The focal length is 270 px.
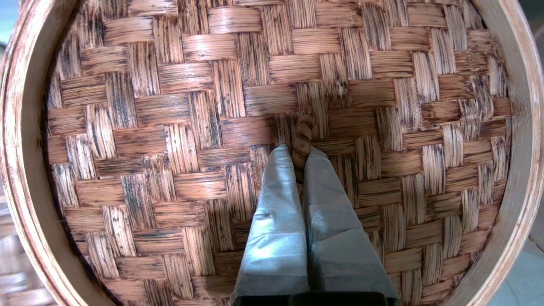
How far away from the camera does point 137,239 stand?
14.5cm
